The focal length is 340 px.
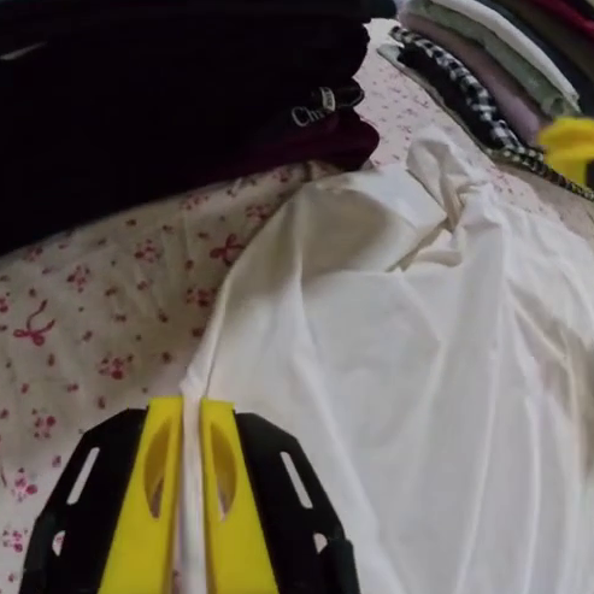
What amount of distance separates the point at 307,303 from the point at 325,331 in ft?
0.067

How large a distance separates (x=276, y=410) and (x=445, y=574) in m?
0.153

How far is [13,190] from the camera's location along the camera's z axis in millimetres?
153

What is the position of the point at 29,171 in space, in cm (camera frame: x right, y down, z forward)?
(-14.1, -8.5, 15.3)

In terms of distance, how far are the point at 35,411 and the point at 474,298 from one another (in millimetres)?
320

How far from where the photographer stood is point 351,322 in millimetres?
214

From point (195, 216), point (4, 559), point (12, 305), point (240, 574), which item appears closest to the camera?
point (240, 574)

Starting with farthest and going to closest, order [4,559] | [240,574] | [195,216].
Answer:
[195,216], [4,559], [240,574]

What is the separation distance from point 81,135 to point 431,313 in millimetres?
248

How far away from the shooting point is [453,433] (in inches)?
8.05

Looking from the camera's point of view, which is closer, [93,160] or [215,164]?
[93,160]

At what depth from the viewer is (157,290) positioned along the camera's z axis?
194mm

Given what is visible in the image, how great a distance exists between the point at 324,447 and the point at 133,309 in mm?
136

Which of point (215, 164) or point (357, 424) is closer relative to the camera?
point (357, 424)

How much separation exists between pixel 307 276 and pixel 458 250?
14.9 cm

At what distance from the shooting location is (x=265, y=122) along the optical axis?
22.8 cm

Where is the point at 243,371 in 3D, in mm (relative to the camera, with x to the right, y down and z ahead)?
(-28, 40, 182)

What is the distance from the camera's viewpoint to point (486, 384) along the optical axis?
0.227 meters

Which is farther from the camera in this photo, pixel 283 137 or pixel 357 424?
pixel 283 137

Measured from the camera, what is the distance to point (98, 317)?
0.579 feet

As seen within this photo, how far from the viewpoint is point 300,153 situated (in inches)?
10.32

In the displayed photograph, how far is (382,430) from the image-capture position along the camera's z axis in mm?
190

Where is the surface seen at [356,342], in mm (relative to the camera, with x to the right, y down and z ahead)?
(36, 26, 209)
